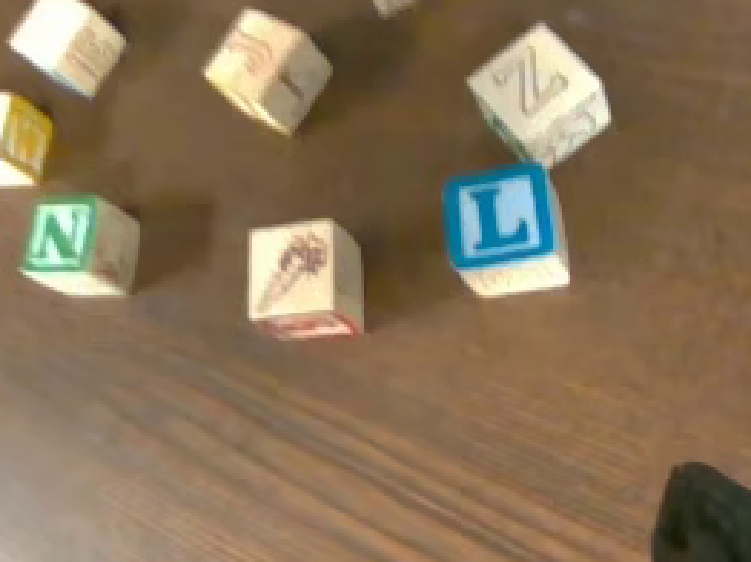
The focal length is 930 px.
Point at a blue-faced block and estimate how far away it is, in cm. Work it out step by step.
Pixel: (503, 225)
Edge pixels: (493, 169), (515, 293)
Apparent size = √((515 - 493)² + (293 - 169)²) = 126 px
True size ≈ 4.0 cm
Distance = focal length × true size / apparent size = 930 × 4.0 / 126 = 29.5 cm
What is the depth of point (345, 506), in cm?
29.5
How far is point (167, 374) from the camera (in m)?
0.340
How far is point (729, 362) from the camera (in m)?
0.266
